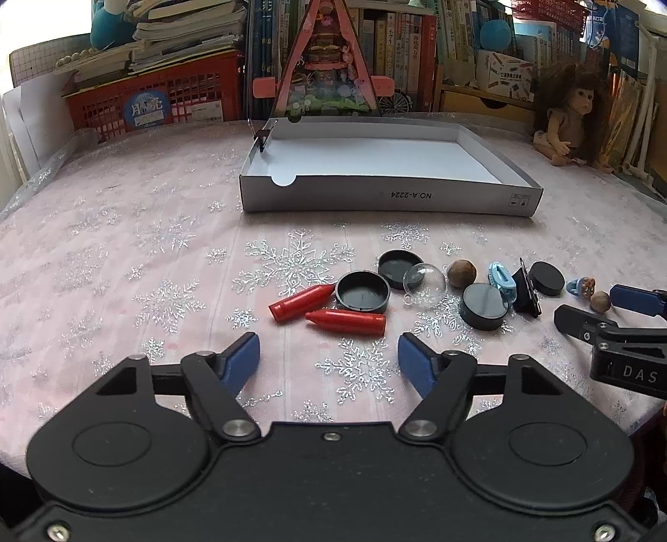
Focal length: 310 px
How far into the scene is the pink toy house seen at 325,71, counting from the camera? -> 41.0 cm.
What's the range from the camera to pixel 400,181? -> 25.3 cm.
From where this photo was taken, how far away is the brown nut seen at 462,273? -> 19.8 cm.
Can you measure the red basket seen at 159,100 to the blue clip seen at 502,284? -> 60.4 cm.
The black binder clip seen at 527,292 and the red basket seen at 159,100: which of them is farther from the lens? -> The red basket.
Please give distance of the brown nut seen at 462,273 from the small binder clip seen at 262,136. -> 27.2 cm.
